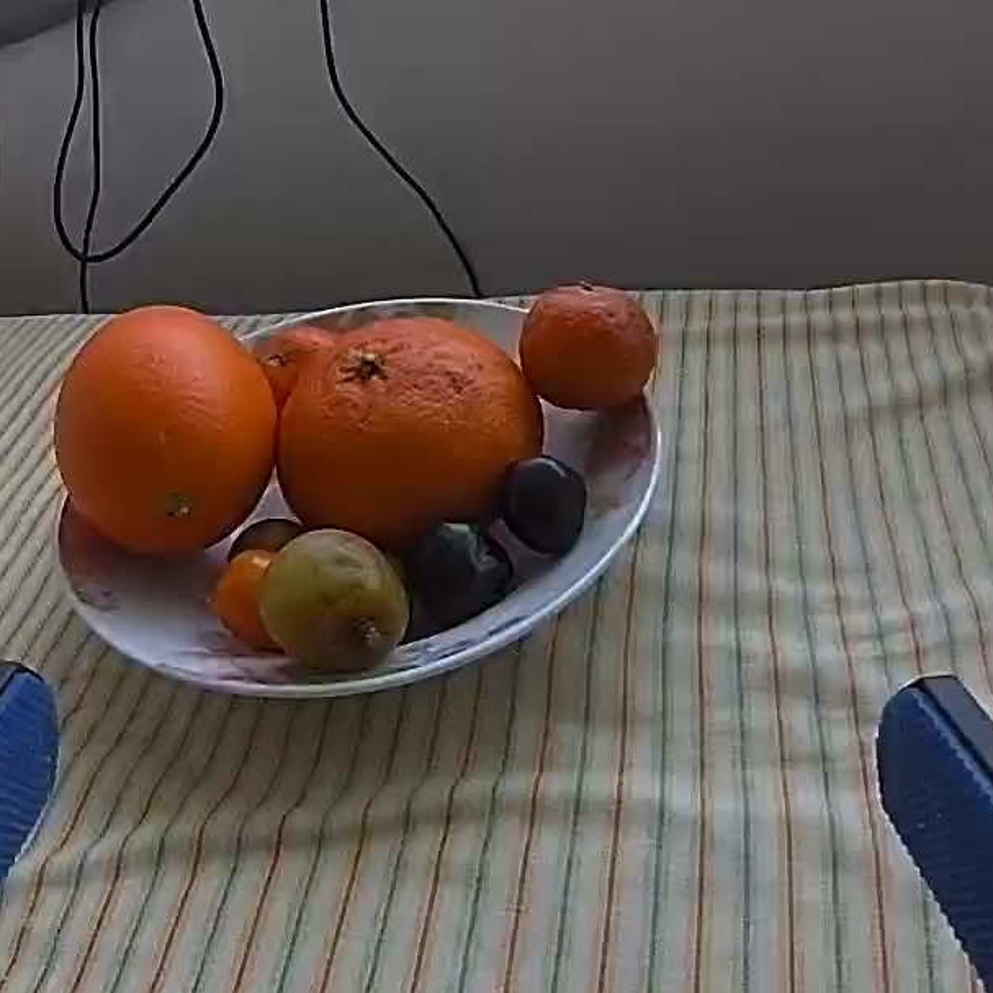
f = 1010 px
The tangerine @ (167, 426) sits 24.7 centimetres from the camera.
The floral white plate @ (148, 611) sits 25.6 centimetres from the camera.
The green fruit @ (331, 588) sits 21.7 centimetres from the camera.
